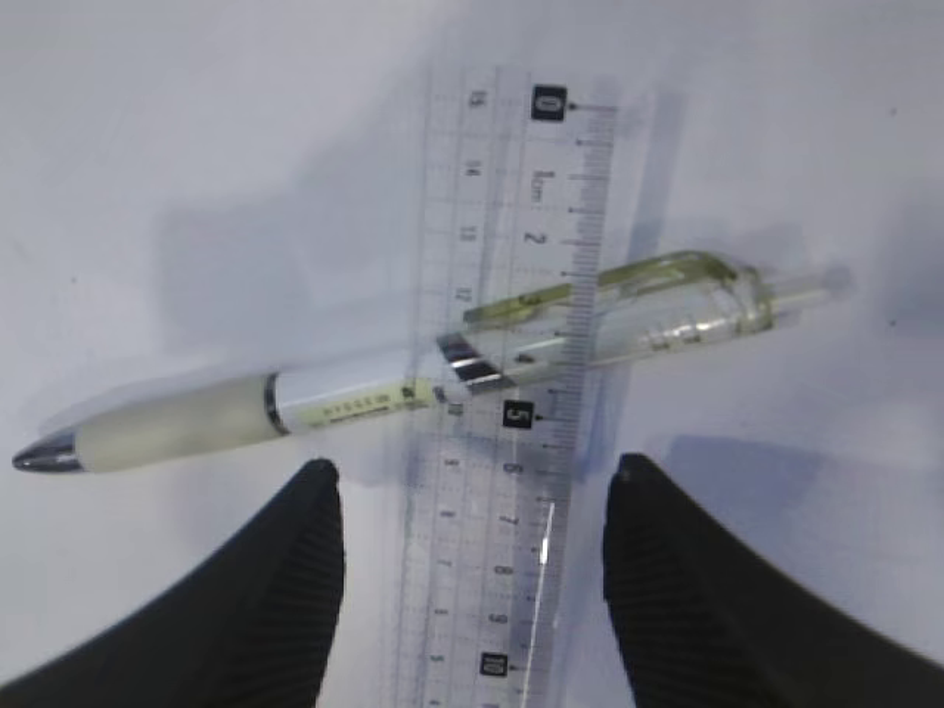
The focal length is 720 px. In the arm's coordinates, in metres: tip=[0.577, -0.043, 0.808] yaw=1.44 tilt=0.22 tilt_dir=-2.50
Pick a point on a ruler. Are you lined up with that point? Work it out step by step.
Ruler: at (519, 140)
Spot straight below the gripper: (473, 460)
Error right in the image ≈ 0.007 m
Error up in the image ≈ 0.054 m
Image right, in the arm's axes = (cos(yaw), sin(yaw)) = (cos(1.44), sin(1.44)) = (0.130, 0.991)
Image up, in the arm's axes = (-sin(yaw), cos(yaw)) = (-0.991, 0.130)
Move = error right · image right + error up · image up = 0.007 · (0.130, 0.991) + 0.054 · (-0.991, 0.130) = (-0.053, 0.014) m
Goal = tip + move = (0.577, -0.043) + (-0.053, 0.014) = (0.524, -0.029) m
Length of the move = √((-0.053)² + 0.014²) = 0.055 m
Lined up (within 0.02 m)? 0.055 ≥ 0.02, so no
